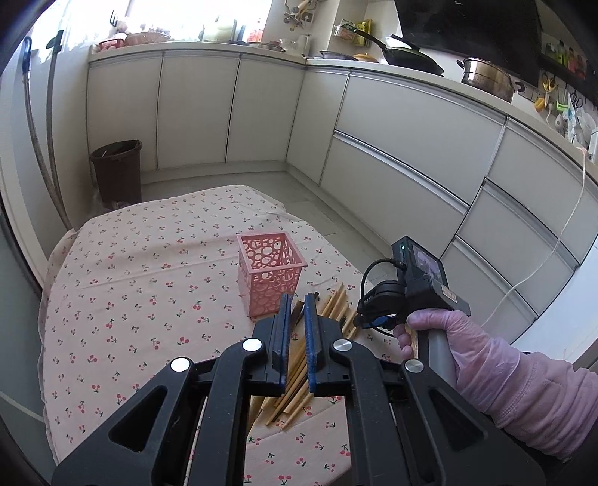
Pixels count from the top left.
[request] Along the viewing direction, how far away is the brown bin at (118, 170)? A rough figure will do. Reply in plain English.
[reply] 688 millimetres.
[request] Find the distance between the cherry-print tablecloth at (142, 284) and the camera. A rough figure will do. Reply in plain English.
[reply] Maybe 318 millimetres.
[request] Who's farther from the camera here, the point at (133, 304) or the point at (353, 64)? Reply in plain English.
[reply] The point at (353, 64) is the farther one.
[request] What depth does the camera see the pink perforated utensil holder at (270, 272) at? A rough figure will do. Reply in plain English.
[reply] It's about 284 millimetres away.
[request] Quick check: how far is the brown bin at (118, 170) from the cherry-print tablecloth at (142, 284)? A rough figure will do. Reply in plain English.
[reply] Approximately 705 millimetres.
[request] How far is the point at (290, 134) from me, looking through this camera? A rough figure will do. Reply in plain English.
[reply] Somewhere near 1342 millimetres.
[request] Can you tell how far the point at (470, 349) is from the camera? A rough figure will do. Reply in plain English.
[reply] 152 millimetres or so.
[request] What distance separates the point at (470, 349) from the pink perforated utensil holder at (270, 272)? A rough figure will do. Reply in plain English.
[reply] I'd say 243 millimetres.
